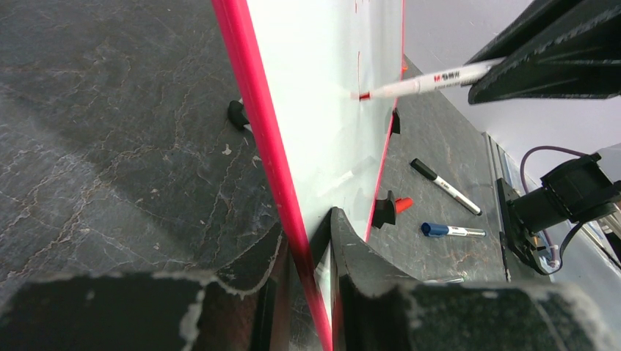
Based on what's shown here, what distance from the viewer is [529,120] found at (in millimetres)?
734

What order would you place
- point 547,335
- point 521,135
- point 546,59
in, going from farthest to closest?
point 521,135, point 546,59, point 547,335

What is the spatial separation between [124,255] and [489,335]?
0.568 feet

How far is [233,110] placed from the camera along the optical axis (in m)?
0.258

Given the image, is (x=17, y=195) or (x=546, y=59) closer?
(x=17, y=195)

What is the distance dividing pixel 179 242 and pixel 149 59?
0.481ft

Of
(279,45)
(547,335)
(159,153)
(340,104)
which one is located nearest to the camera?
(547,335)

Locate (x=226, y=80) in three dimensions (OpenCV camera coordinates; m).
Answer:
(-0.074, -0.084, 0.282)

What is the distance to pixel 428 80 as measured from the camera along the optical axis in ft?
0.599

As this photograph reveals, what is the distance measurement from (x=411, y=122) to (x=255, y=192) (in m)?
0.353

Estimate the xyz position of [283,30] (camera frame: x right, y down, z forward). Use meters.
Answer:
(-0.007, -0.038, 0.083)

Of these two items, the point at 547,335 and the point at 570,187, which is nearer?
the point at 547,335

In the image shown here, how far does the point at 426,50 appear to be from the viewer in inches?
28.61

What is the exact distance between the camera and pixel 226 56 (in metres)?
0.302

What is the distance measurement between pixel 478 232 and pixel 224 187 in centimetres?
34.7

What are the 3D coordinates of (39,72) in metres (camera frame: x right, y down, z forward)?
(-0.157, -0.060, 0.185)

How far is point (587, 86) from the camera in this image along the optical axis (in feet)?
0.595

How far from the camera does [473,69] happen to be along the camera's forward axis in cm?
18.1

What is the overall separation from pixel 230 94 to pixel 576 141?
0.823 meters

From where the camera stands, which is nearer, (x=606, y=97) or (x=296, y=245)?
(x=296, y=245)

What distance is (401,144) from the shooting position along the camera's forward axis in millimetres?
432

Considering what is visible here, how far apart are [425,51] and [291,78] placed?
741 mm

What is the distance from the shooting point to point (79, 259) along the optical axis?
0.148 m
